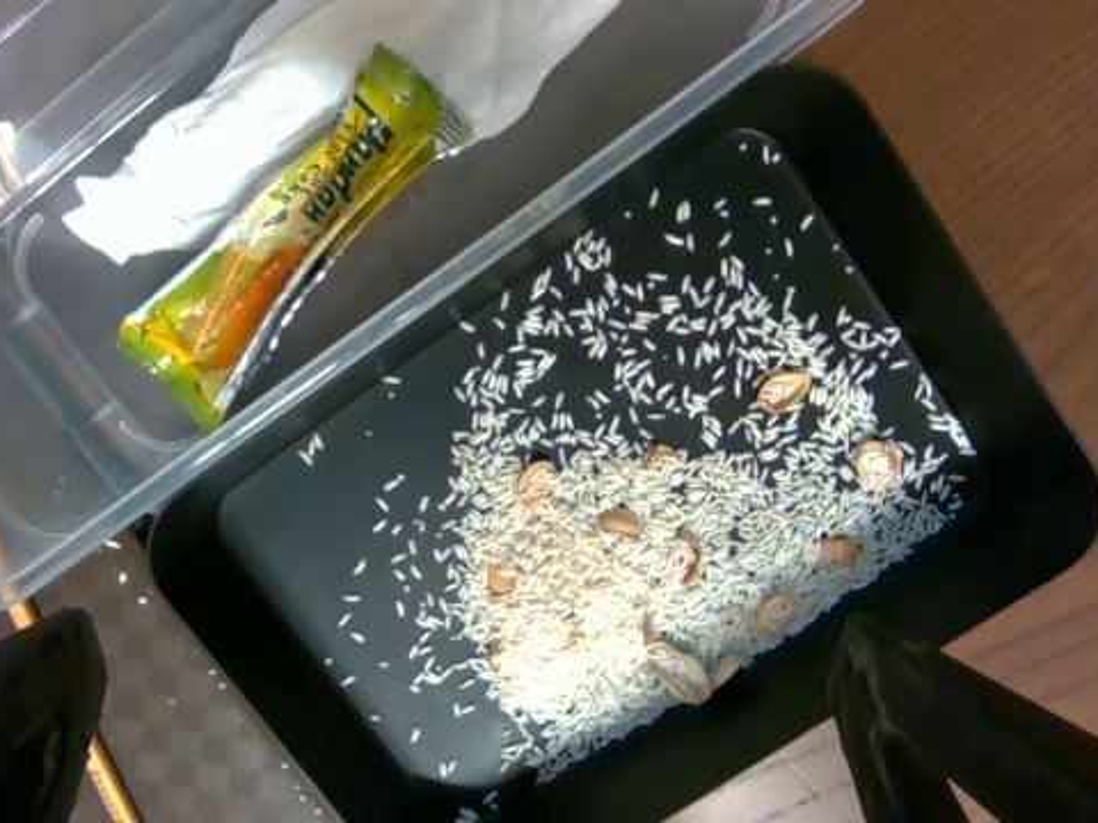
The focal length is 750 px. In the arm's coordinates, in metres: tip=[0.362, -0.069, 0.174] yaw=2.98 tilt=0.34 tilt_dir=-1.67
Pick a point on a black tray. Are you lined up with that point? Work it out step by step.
Black tray: pixel (1021, 536)
Spot straight below the gripper: (470, 461)
Gap right in the image ≈ 0.195 m
Gap up in the image ≈ -0.023 m
Image right, in the arm's axes = (cos(yaw), sin(yaw)) = (cos(2.98), sin(2.98)) = (-0.987, 0.161)
Image up, in the arm's axes = (-sin(yaw), cos(yaw)) = (-0.161, -0.987)
Move = gap right × image right + gap up × image up = 0.195 × (-0.987, 0.161) + (-0.023) × (-0.161, -0.987) = (-0.189, 0.054) m
Target = tip + move = (0.362, -0.069) + (-0.189, 0.054) = (0.173, -0.015) m
Distance to move = √((-0.189)² + 0.054²) = 0.197 m
Lined up (within 0.02 m)? 0.197 ≥ 0.02, so no
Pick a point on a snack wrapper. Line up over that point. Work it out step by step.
Snack wrapper: pixel (197, 332)
Spot straight below the gripper: (470, 461)
Gap right in the image ≈ -0.092 m
Gap up in the image ≈ 0.046 m
Image right, in the arm's axes = (cos(yaw), sin(yaw)) = (cos(2.98), sin(2.98)) = (-0.987, 0.161)
Image up, in the arm's axes = (-sin(yaw), cos(yaw)) = (-0.161, -0.987)
Move = gap right × image right + gap up × image up = -0.092 × (-0.987, 0.161) + 0.046 × (-0.161, -0.987) = (0.083, -0.060) m
Target = tip + move = (0.362, -0.069) + (0.083, -0.060) = (0.445, -0.129) m
Distance to move = √(0.083² + (-0.060)²) = 0.102 m
Lined up to begin with (within 0.02 m)? 0.102 ≥ 0.02, so no
